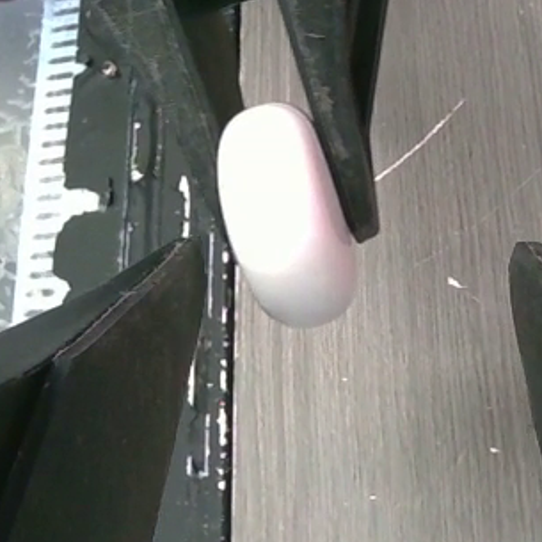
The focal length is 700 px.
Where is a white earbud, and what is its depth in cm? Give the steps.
Location: (290, 235)
Endpoints: (246, 111), (319, 325)
Size in the image = √((319 - 246)² + (325 - 111)²) = 226 px
True size ≈ 4.6 cm
Depth = focal length · true size / size in the image = 700 · 4.6 / 226 = 14.2 cm
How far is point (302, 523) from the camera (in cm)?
32.8
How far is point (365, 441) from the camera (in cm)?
33.3
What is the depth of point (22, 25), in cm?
44.1
